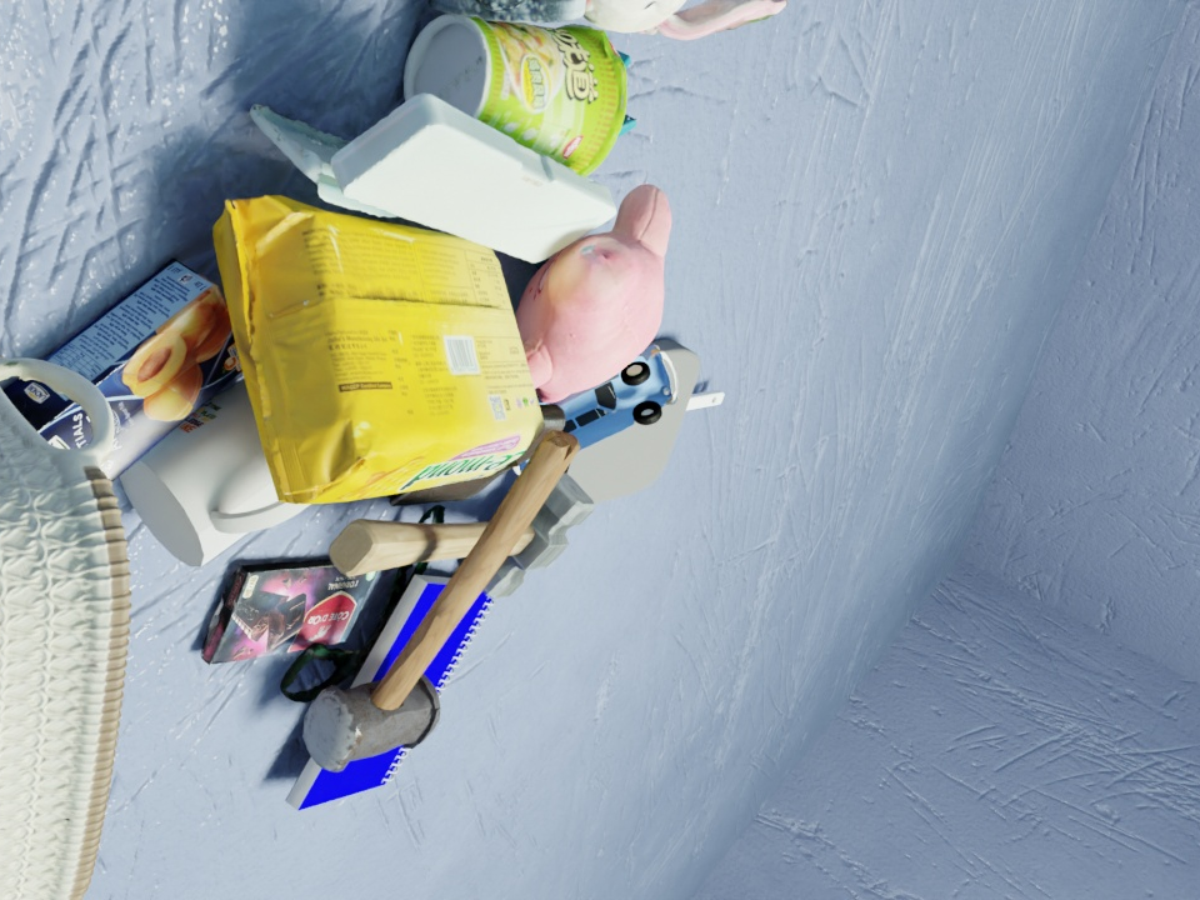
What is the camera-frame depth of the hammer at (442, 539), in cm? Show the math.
Opposite edges: (332, 561), (594, 504)
Physical span parallel to the image plane ≈ 20.4 cm
Span in pixels = sqrt((594 - 332)^2 + (561 - 504)^2) = 268 px
Focal length ≈ 1150 px
Distance from the camera = focal length * physical span / span in pixels = 1150 * 20.4 / 268 = 87.5 cm
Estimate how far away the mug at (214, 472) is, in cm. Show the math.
Opposite edges: (125, 496), (257, 427)
Physical span parallel to the image plane ≈ 8.4 cm
Span in pixels = sqrt((257 - 125)^2 + (496 - 427)^2) = 149 px
Distance from the camera = focal length * physical span / span in pixels = 1150 * 8.4 / 149 = 64.8 cm
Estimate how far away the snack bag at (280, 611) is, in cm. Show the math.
Opposite edges: (210, 621), (370, 595)
Physical span parallel to the image plane ≈ 11.7 cm
Span in pixels = sqrt((370 - 210)^2 + (621 - 595)^2) = 162 px
Distance from the camera = focal length * physical span / span in pixels = 1150 * 11.7 / 162 = 83.1 cm
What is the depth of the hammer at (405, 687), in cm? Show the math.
Opposite edges: (577, 444), (308, 754)
Physical span parallel to the image plane ≈ 28.6 cm
Span in pixels = sqrt((577 - 308)^2 + (754 - 444)^2) = 410 px
Distance from the camera = focal length * physical span / span in pixels = 1150 * 28.6 / 410 = 80.2 cm
